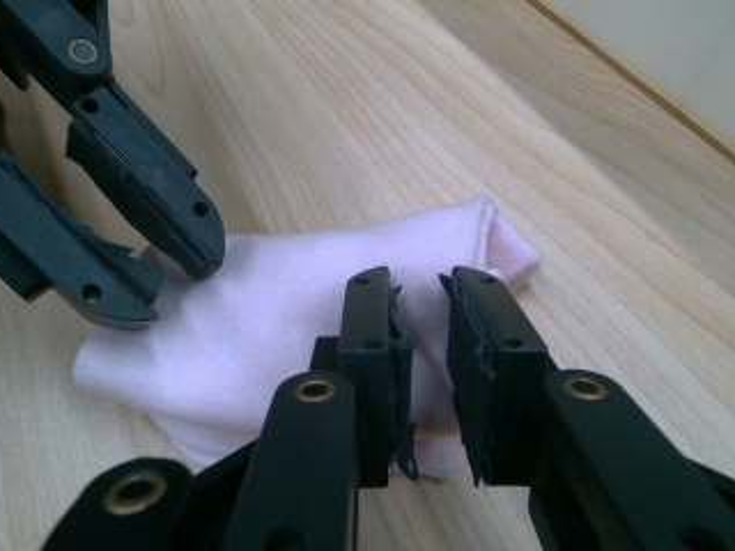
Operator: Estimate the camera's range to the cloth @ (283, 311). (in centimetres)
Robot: Depth: 9.3 centimetres.
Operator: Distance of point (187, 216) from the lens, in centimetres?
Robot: Close to 10.2 centimetres.
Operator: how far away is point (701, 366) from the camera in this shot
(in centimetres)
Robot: It's about 12.5 centimetres away.
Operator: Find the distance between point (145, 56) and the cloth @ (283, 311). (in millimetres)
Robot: Somewhere around 154 millimetres.
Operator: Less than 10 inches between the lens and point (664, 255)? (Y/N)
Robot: Y
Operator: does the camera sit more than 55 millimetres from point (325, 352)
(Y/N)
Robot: Y
